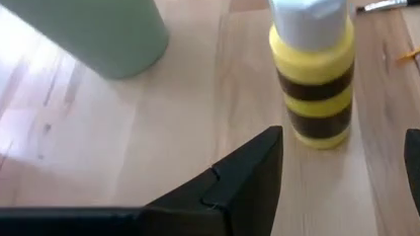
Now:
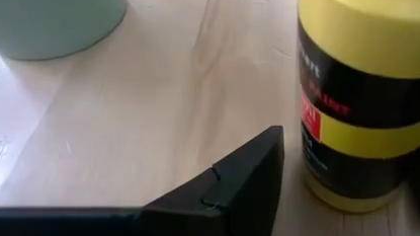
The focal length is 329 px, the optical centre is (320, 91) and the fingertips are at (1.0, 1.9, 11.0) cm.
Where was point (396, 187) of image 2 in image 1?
[345, 128]
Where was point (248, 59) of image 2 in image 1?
[250, 65]
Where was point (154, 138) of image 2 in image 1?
[200, 124]
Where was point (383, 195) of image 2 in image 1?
[337, 137]
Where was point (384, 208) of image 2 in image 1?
[341, 142]
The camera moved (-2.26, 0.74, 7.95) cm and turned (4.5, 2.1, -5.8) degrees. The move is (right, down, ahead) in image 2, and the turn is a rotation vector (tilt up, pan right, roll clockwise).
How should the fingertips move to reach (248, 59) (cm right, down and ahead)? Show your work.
Same point in image 1: (250, 65)
Lens distortion: small
Corrected for the turn = (250, 65) rotated by (-4.5, -2.1, 5.8) degrees = (239, 83)
Parallax in y = 83 - 59 = 24 px
Pixels from centre = 83 - 91 = -8 px
Depth = (focal length · move down - pixels from centre · move ahead) / parallax = (329 · 0.74 - (-8) · 7.95) / 24 = (243.46 - (-63.6)) / 24 = 307.06 / 24 = 12.8 cm
Right of the camera = (x - centre x) · depth / focal length = (248 - 320) · 12.8 / 329 = -2.8 cm
Down from the camera = (y - centre y) · depth / focal length = (59 - 91) · 12.8 / 329 = -1.2 cm
Offset = (right, down, depth) - fingertips = (-2.8, -1.2, 12.8) - (1.0, 1.9, 11.0) = (-3.8, -3.1, 1.8) cm
Would the fingertips close on that exact spot? no
